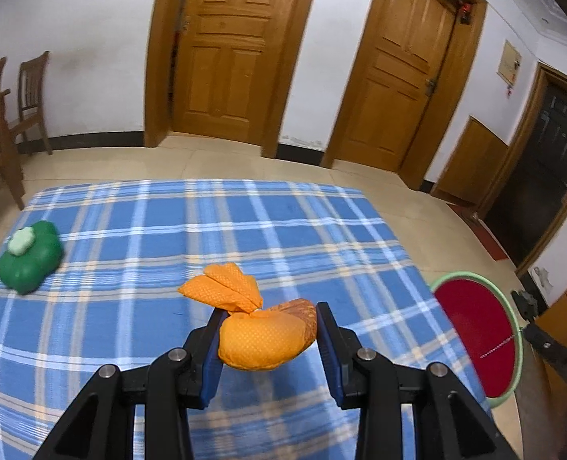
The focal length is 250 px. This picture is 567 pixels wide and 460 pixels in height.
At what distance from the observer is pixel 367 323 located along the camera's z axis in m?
0.21

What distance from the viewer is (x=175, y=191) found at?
0.31m

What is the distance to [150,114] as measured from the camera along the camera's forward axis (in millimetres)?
1412

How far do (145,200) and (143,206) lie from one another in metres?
0.01

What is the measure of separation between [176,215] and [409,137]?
7.471 feet

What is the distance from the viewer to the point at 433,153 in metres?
1.75

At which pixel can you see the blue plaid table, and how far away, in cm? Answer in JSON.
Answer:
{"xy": [158, 236], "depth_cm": 24.0}

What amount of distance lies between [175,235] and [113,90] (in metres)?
1.76

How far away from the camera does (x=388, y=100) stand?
1.69 metres

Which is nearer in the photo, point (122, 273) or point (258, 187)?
point (122, 273)

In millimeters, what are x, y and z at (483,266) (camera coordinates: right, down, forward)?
(1521, 248, 1390)

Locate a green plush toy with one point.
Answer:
[31, 256]

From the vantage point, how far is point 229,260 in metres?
0.24

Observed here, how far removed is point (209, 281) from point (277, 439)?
0.404 ft

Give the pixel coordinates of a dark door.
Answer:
(547, 156)

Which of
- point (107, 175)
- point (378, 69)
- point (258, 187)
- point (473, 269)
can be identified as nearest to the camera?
point (258, 187)

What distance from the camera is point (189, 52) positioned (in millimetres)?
1388

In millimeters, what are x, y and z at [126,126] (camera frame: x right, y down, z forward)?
(-1145, -787, 1433)

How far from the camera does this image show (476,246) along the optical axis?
62.41 inches

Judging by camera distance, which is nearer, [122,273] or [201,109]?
[122,273]
